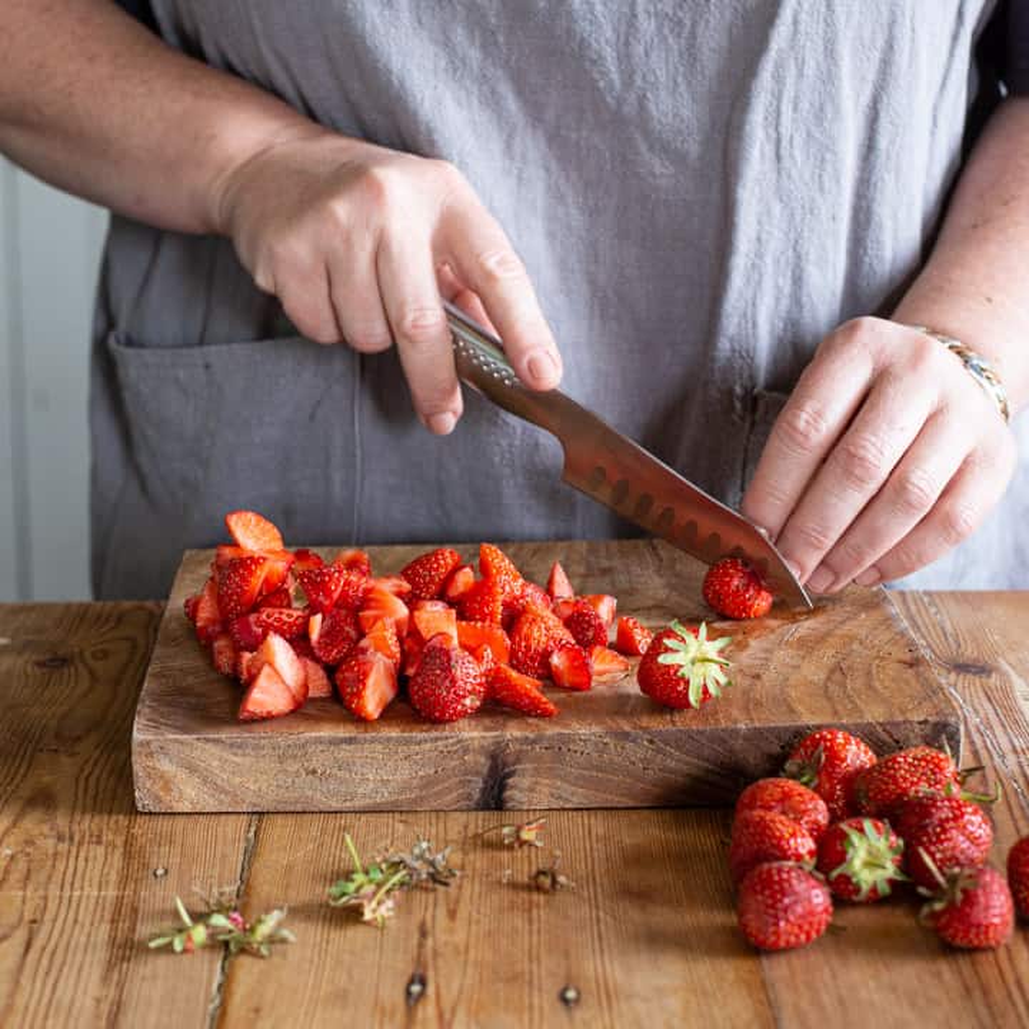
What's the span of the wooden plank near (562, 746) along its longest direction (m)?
Roughly 0.336 metres at its longest.
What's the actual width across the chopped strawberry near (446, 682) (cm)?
Something like 3.2 centimetres.
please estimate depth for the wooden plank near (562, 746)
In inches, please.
It's about 38.9 inches away.
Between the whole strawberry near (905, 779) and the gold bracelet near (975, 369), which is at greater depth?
The gold bracelet is further away.
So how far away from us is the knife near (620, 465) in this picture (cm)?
111.9 centimetres, roughly.
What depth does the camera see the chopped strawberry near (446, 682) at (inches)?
The camera is 38.9 inches from the chopped strawberry near (446, 682).
